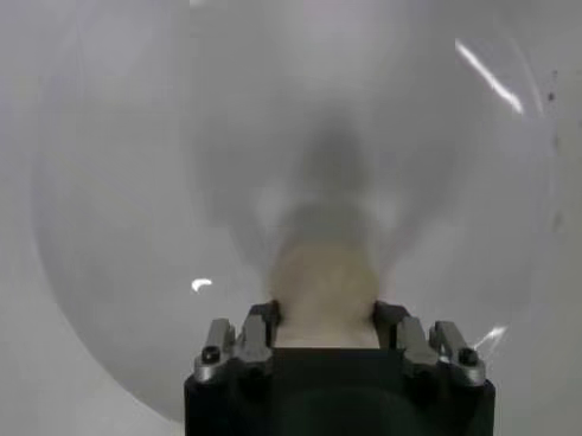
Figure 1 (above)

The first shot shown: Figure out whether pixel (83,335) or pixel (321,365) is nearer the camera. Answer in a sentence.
The nearer one is pixel (321,365).

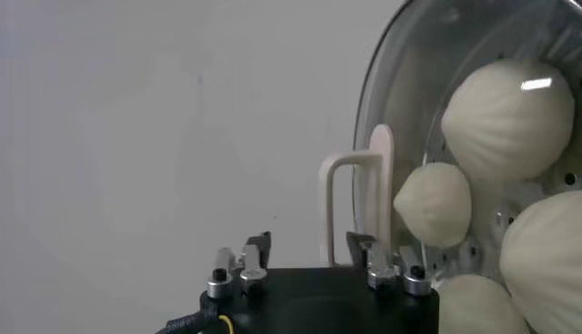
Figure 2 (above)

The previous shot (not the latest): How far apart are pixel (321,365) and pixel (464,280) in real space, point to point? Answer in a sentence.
I'd say 15 centimeters.

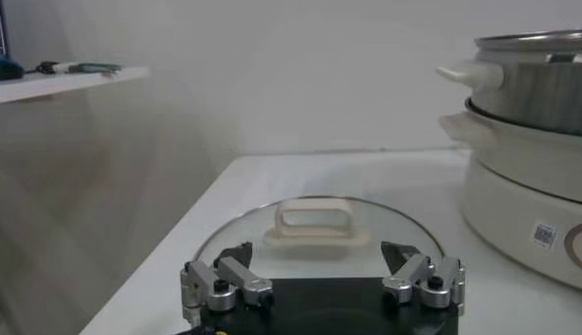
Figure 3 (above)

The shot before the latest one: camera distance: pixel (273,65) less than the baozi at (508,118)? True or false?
false

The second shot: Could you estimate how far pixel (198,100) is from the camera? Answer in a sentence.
The camera is 49 centimeters from pixel (198,100).

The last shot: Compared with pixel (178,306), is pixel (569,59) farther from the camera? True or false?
false

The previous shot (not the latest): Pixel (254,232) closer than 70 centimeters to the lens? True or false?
true

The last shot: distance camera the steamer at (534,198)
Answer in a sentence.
The camera is 28 centimeters from the steamer at (534,198).

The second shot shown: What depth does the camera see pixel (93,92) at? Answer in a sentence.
It's about 50 centimeters away.

